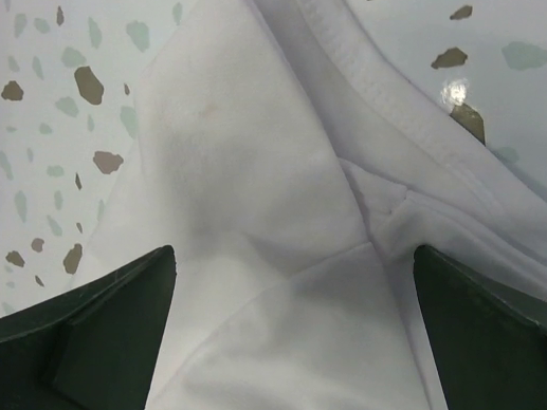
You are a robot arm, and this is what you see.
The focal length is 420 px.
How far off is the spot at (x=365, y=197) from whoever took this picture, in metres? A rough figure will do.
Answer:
0.14
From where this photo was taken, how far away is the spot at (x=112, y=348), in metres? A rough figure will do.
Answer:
0.10
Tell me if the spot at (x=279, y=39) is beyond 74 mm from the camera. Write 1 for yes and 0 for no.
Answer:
1
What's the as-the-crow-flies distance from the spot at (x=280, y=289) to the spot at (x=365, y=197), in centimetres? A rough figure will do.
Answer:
5
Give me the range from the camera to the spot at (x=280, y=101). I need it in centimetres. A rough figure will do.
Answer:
15
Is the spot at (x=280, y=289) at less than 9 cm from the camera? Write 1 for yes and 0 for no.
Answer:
0
